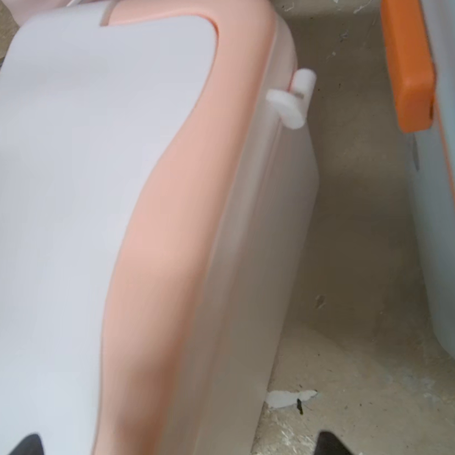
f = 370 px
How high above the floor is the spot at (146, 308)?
155 mm
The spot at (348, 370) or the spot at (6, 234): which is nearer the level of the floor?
The spot at (348, 370)
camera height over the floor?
261 mm
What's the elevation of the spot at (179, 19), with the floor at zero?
156 mm
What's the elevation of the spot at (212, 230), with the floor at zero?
150 mm
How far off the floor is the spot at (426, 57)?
139 mm
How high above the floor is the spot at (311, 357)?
0 mm
